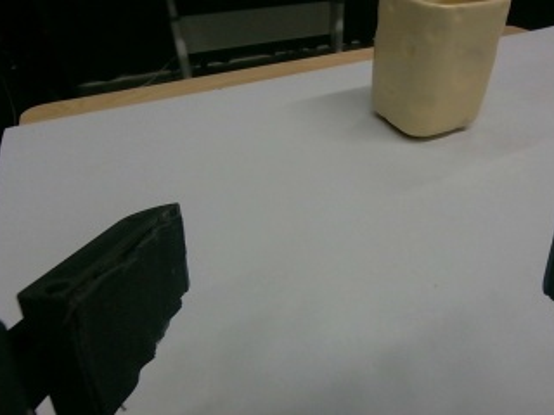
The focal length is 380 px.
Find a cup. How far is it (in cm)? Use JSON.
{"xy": [437, 40], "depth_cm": 27.8}
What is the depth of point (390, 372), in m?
0.173
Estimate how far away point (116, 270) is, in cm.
6.4
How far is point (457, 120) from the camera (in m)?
0.336
